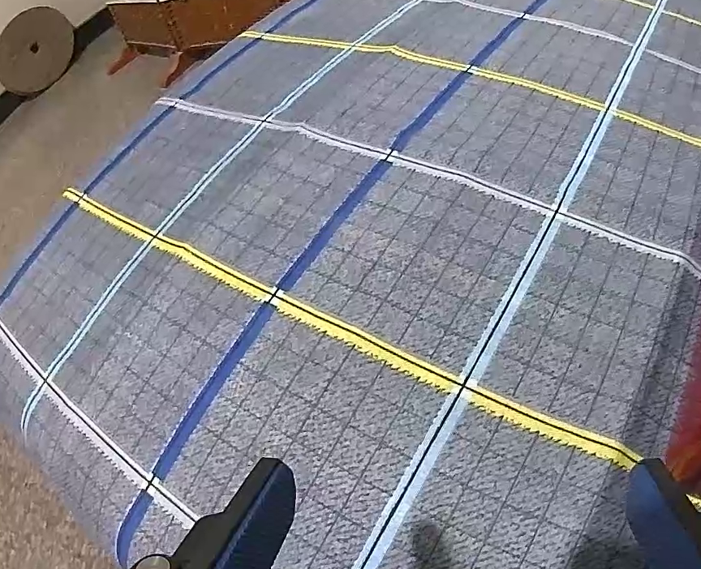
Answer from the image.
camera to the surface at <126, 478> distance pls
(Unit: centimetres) The z-distance from the camera to the surface at <126, 478> is 20.9 cm.
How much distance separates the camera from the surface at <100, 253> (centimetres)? Along the camera's viewing axis, the surface at <100, 253> is 29.9 cm out.
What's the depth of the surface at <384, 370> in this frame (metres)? The distance between the lens and the surface at <384, 370> is 0.214 m.
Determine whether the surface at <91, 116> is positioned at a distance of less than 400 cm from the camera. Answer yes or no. yes
